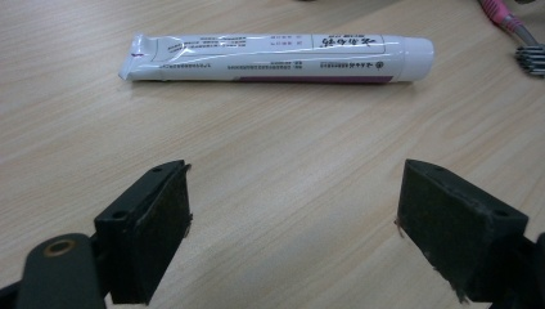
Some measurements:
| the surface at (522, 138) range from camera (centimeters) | 17.6 |
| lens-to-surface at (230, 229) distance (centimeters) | 13.0 |
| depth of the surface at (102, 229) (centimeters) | 6.3 |
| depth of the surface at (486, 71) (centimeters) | 21.3 |
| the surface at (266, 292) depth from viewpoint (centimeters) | 11.6 |
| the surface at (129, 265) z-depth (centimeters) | 6.5 |
